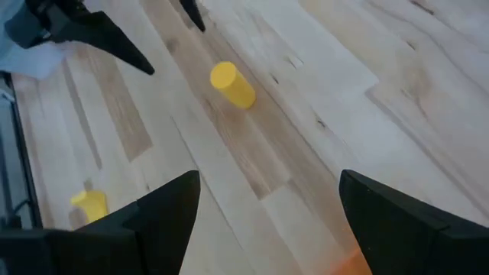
Find the true width of the cylinder. [centimetres] Format: JSON

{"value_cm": 2.9}

